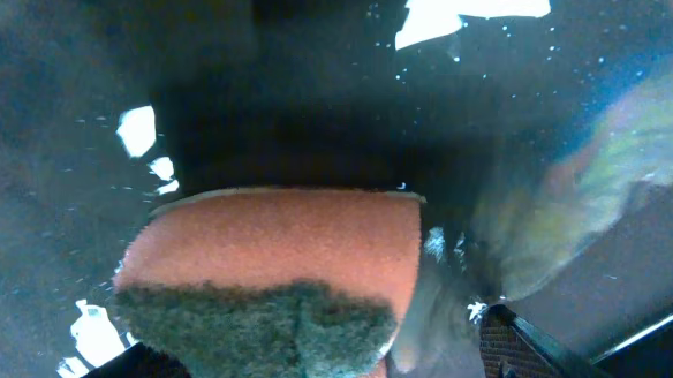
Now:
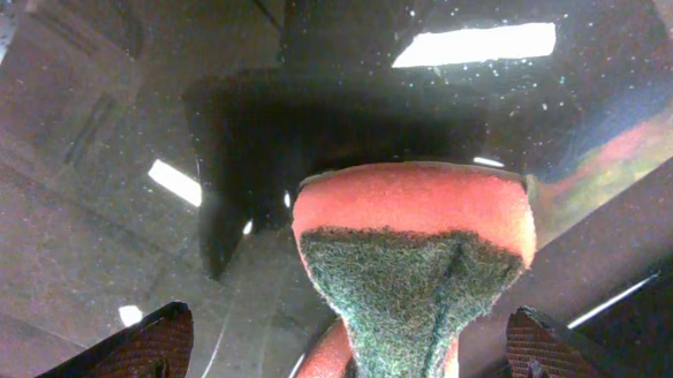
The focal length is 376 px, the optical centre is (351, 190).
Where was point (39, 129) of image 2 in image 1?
out of view
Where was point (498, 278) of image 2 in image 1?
moved
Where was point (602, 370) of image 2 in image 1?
on the gripper
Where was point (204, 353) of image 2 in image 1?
out of view
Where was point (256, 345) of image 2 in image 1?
out of view
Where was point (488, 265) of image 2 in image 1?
moved
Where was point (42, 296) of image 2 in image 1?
out of view
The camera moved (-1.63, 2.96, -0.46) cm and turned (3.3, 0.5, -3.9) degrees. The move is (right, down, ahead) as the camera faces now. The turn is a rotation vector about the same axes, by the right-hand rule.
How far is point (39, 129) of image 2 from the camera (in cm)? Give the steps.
In image 1: out of view, so can't triangulate
Depth ≈ 8.4 cm
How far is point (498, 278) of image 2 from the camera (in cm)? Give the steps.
In image 1: it moved, so can't triangulate
Depth ≈ 6.9 cm
